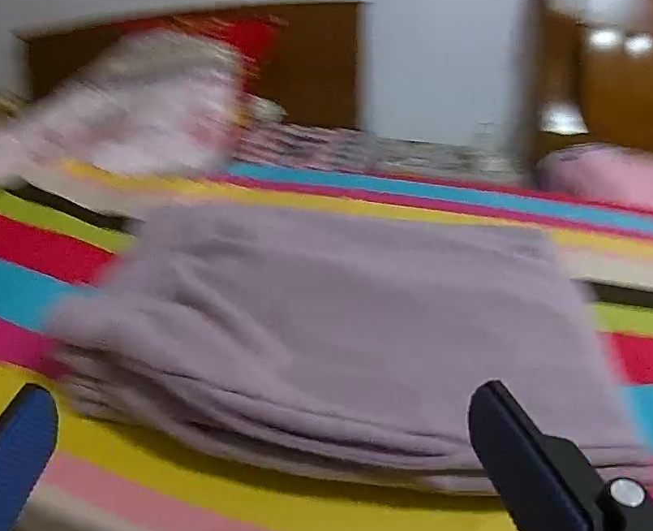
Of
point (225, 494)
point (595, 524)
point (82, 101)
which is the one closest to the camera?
point (595, 524)

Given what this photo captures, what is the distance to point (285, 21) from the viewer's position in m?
1.578

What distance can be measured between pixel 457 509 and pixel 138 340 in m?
0.174

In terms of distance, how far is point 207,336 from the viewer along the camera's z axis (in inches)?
9.87

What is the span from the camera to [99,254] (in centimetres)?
42.5

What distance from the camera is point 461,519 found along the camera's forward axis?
0.209 m

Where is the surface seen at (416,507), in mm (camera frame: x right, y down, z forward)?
(45, 114, 215)

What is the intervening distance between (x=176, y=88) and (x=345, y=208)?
94.3cm

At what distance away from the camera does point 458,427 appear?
0.702 feet

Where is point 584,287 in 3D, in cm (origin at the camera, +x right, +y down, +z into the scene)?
(24.0, 2.1, 42.1)

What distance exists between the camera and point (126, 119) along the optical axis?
1.273 m

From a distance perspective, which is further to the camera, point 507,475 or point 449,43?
point 449,43

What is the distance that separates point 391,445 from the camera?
8.10 inches

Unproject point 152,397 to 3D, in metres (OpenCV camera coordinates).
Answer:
(-0.084, 0.065, 0.230)

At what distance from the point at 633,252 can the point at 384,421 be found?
1.426ft

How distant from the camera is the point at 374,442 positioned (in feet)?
0.680

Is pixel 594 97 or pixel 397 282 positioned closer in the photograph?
pixel 397 282

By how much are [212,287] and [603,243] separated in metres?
0.438

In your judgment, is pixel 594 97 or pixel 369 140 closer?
pixel 594 97

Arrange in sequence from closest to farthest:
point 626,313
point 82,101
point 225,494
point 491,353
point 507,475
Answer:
point 507,475, point 225,494, point 491,353, point 626,313, point 82,101

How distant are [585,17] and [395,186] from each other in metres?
1.244

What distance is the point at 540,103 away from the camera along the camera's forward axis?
1500mm

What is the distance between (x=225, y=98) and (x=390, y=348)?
47.00 inches
